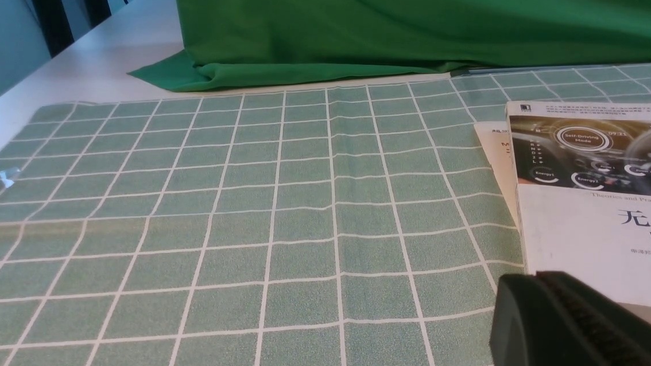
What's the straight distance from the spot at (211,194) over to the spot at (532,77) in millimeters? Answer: That's roughly 376 millimetres.
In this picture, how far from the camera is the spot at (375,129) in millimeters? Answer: Roughly 488 millimetres.
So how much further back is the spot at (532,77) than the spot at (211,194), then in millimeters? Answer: The spot at (532,77) is farther by 157 millimetres.
